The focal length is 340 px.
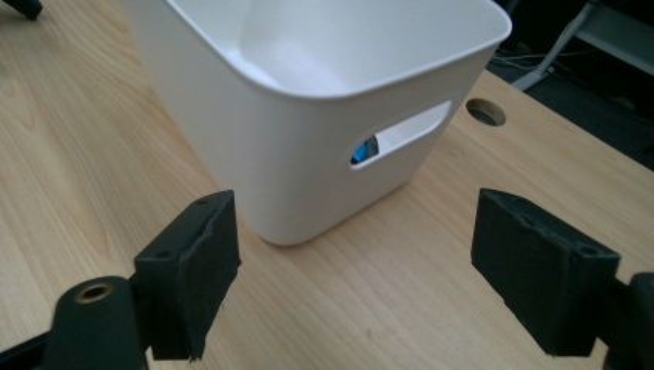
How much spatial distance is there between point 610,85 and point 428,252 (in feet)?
6.542

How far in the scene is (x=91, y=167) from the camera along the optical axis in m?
0.263

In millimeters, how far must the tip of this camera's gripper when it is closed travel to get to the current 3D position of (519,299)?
54

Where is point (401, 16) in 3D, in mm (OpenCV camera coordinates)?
(62, -138, 273)

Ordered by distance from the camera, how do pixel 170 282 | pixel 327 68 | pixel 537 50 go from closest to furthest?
pixel 170 282 → pixel 327 68 → pixel 537 50

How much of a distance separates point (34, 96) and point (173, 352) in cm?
34.2

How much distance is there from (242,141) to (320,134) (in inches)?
1.76

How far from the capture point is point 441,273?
258 mm

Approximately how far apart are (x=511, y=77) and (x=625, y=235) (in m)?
1.594

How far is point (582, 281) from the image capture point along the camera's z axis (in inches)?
2.51

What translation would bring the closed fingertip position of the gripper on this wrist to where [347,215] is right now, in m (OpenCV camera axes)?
(0.007, 0.017, 0.144)

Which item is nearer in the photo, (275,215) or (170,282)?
(170,282)

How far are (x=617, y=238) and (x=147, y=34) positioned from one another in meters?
0.428

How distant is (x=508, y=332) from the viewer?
23.9 cm

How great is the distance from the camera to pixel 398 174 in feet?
0.858

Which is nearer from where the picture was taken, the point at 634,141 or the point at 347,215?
the point at 347,215

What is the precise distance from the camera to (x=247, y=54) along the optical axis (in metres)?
0.372

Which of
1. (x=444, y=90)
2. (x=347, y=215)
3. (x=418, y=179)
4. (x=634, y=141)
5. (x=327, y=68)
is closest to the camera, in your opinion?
(x=444, y=90)

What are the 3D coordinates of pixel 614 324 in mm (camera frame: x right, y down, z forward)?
(53, 26, 61)

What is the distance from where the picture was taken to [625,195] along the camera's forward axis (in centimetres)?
34.6

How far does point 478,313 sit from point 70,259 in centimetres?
28.5

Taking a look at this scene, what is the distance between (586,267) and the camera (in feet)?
0.206

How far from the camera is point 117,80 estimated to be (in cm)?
32.4

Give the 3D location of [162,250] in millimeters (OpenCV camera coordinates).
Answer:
(-32, 13, 66)

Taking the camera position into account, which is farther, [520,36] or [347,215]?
[520,36]

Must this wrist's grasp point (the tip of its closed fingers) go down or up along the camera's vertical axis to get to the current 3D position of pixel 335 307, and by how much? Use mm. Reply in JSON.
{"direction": "down", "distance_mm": 78}

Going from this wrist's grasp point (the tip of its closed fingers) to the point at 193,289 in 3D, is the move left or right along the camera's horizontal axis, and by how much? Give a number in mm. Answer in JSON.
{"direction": "left", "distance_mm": 36}
